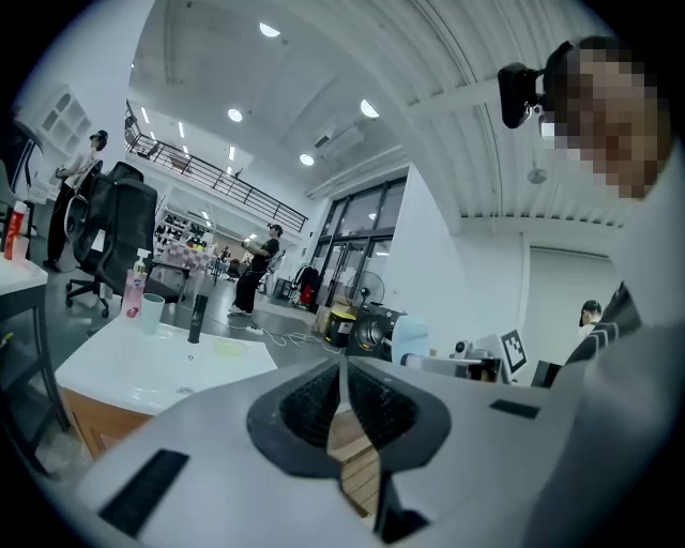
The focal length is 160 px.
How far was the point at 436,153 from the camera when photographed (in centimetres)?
135.8

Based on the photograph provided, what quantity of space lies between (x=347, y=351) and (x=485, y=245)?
105.44 inches

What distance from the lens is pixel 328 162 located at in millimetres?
5345

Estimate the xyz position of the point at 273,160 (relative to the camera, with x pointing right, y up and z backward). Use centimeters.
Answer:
(-282.4, 476.2, -554.3)

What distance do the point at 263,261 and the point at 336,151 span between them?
15.149 feet

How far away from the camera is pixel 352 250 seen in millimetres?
4730

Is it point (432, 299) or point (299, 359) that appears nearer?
point (299, 359)

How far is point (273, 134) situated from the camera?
4.71 meters

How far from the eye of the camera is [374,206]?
4.70m

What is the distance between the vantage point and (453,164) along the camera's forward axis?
1474 millimetres

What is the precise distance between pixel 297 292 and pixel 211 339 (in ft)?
16.18

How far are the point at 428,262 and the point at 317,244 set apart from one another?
14.392ft

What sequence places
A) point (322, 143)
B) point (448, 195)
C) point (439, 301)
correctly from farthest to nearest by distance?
point (322, 143), point (439, 301), point (448, 195)

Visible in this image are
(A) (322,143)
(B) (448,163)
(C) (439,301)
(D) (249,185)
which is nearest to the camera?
(B) (448,163)

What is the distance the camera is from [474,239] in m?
2.14

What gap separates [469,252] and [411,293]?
3.880 ft

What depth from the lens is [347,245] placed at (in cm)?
485.0

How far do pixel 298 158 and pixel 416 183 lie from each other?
5.02 metres

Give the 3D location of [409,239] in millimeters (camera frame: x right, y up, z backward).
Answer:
(1339, 720, -3041)

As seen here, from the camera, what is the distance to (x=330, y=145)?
14.502 ft

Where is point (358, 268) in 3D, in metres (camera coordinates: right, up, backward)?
(0.419, 0.190, -4.222)

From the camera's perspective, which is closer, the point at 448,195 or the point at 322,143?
the point at 448,195

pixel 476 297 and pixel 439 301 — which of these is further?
pixel 439 301
